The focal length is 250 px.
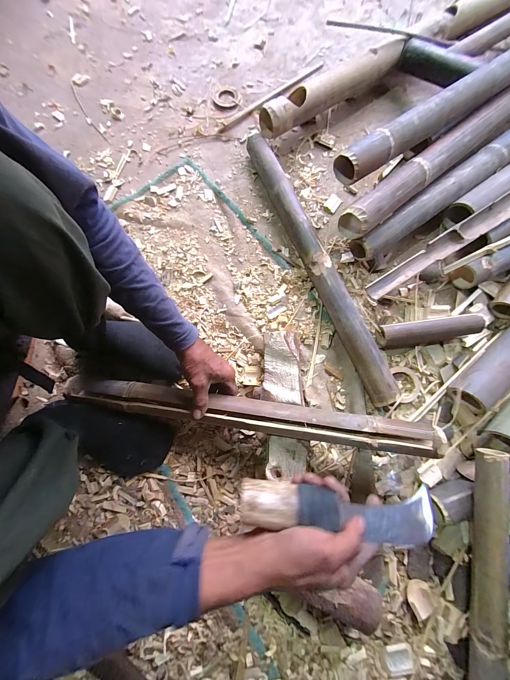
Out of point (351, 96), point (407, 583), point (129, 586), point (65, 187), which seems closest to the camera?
point (65, 187)

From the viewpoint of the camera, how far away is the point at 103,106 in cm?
63.6

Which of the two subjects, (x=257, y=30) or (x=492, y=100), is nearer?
(x=492, y=100)

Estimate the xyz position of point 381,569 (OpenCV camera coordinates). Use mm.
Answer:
(230, 420, 455)

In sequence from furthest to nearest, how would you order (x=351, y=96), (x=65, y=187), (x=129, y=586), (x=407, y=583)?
1. (x=351, y=96)
2. (x=407, y=583)
3. (x=129, y=586)
4. (x=65, y=187)

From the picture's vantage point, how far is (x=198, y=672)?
42.8 cm

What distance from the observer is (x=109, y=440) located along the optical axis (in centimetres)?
47.4

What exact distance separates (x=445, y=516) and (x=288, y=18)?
1.249 metres

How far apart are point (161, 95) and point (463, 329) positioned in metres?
0.902

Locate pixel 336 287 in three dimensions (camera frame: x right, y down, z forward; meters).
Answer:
(0.164, -0.105, 0.500)

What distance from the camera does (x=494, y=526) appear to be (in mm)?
392

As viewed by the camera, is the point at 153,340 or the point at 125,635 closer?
the point at 125,635

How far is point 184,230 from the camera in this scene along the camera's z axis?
22.72 inches

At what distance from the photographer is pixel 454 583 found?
17.64 inches

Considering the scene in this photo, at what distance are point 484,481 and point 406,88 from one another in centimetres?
91.8

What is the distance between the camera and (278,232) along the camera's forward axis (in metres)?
0.584

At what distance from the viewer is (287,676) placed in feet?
1.407

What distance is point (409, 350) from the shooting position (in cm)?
53.5

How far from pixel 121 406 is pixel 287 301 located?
0.394 m

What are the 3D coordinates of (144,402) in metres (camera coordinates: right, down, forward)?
(-0.199, 0.113, 0.450)

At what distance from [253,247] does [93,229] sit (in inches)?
13.76

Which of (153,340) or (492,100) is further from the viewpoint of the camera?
(492,100)

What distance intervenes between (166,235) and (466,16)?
945 mm
